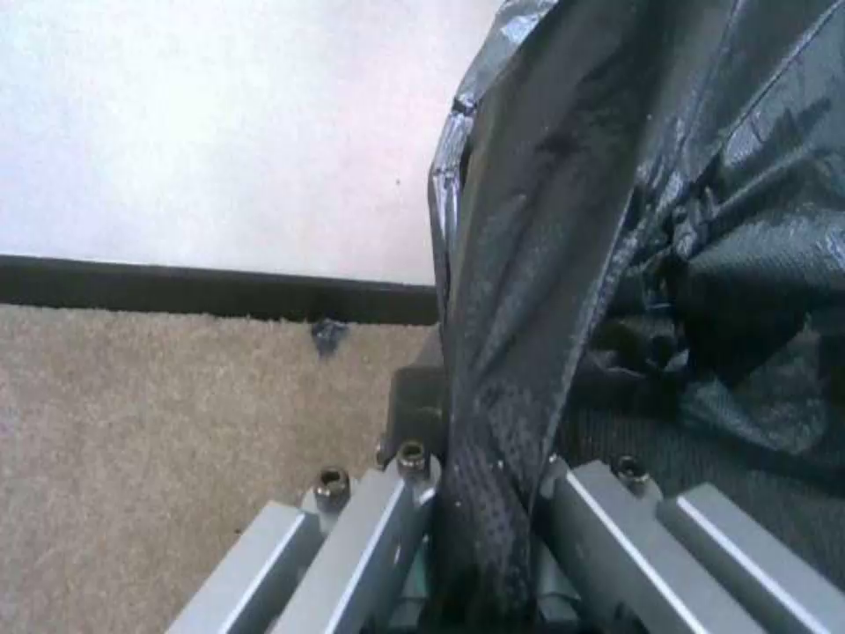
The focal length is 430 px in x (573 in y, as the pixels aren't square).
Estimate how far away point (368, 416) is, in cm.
50.9
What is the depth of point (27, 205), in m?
0.406
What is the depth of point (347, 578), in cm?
7.1
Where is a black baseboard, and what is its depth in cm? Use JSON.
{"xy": [31, 280], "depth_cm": 46.3}
